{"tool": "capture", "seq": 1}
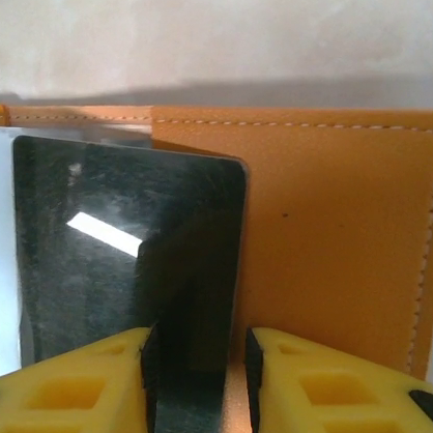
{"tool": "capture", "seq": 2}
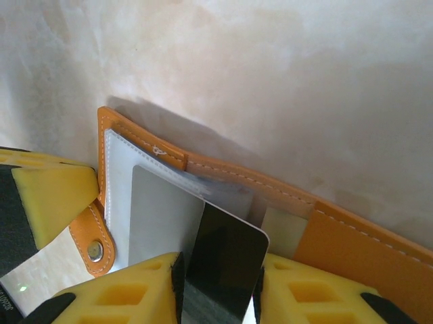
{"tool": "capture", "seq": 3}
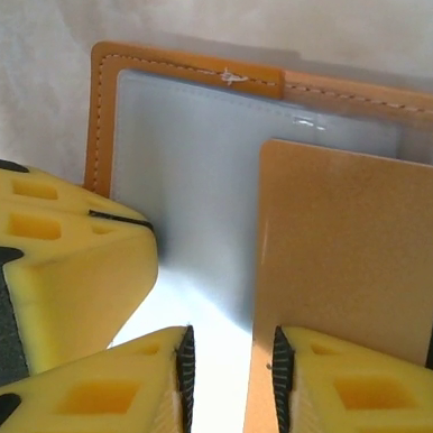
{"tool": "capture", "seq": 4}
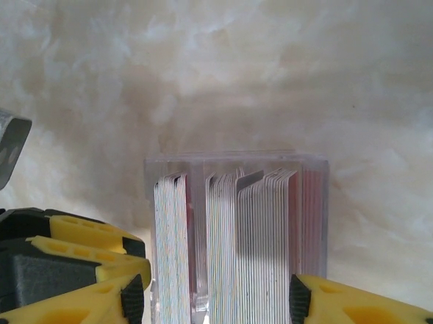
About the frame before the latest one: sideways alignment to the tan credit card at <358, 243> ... Right by 2.1 centimetres.
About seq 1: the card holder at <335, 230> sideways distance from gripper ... Right by 2.7 centimetres.
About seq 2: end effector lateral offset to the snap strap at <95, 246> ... Left by 6.3 centimetres.
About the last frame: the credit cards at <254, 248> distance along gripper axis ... 2.0 centimetres.
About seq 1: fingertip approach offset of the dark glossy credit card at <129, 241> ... 1.1 centimetres.
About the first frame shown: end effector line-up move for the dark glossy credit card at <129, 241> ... Left by 1.7 centimetres, up by 2.2 centimetres.
